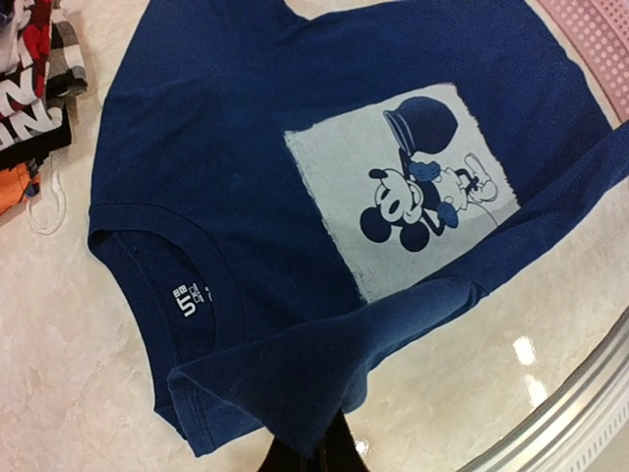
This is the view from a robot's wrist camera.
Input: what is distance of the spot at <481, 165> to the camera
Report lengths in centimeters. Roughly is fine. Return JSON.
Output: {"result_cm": 28}
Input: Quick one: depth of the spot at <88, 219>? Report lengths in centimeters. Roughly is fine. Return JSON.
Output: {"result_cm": 24}
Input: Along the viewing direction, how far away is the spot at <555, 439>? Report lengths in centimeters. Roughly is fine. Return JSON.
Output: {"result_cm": 24}
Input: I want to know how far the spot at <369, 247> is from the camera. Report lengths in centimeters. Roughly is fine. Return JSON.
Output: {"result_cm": 26}
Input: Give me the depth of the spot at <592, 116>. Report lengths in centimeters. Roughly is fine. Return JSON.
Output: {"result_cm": 33}
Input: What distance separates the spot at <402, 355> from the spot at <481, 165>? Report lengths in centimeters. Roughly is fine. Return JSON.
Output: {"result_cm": 19}
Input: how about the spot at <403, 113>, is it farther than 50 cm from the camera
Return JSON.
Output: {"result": false}
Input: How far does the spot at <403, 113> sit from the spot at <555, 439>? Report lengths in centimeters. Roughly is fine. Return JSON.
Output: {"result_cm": 37}
